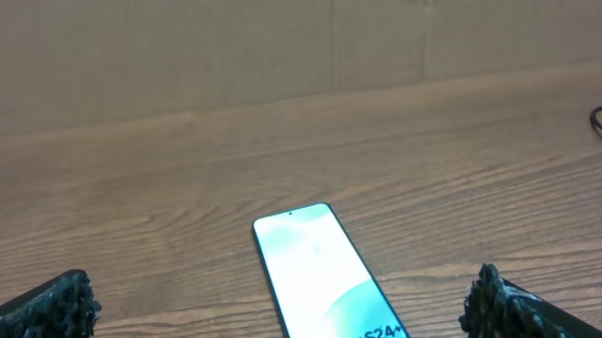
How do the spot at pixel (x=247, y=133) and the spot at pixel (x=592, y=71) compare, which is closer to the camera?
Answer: The spot at pixel (x=247, y=133).
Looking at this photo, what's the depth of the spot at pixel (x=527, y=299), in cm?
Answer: 8.1 cm.
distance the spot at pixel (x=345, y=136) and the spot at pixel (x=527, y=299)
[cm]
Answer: 42.0 cm.
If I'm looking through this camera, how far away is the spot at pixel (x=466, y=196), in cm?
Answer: 38.5 cm.
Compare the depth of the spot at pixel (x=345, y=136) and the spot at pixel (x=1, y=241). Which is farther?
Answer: The spot at pixel (x=345, y=136).
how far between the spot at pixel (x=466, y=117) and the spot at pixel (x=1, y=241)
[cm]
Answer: 54.3 cm.
